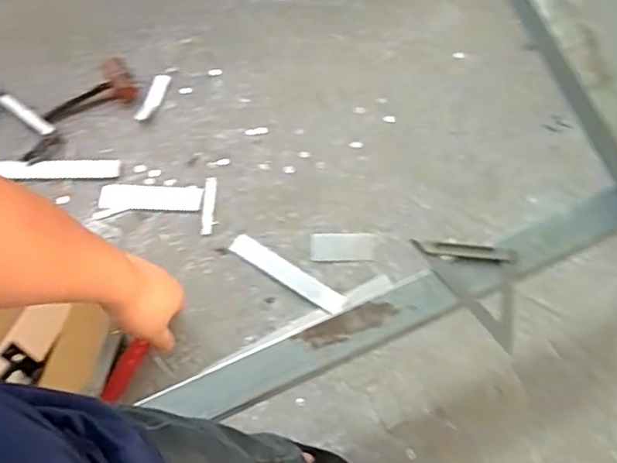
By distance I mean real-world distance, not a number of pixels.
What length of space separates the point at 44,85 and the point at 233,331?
0.885 meters

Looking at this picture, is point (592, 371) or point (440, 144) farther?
point (440, 144)

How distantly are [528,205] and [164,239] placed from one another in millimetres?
920

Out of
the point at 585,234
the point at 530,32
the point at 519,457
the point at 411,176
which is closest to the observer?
the point at 585,234

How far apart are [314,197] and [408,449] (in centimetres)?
64.9

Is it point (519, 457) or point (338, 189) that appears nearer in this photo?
point (519, 457)

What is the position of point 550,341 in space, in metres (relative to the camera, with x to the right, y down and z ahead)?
(0.563, 0.256, 1.301)

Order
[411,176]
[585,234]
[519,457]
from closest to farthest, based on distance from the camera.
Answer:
1. [585,234]
2. [519,457]
3. [411,176]

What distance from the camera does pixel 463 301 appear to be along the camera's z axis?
1.045m

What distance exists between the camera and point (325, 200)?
58.47 inches

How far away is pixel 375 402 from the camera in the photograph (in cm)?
129.4

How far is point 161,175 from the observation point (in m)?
1.520

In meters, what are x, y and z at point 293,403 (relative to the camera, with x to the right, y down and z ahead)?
(-0.032, 0.387, 1.295)

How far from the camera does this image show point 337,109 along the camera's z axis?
61.50 inches

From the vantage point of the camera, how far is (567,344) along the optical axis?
1305mm

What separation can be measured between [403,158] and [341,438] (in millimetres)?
712

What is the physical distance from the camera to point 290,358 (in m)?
1.004

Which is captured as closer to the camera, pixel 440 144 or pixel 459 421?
pixel 459 421

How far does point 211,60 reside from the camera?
1.642 meters

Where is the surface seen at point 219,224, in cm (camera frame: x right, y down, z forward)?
(-22.5, -1.7, 147.2)

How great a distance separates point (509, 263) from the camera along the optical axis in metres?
1.016

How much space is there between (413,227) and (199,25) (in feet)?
2.887

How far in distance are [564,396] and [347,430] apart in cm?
50.1
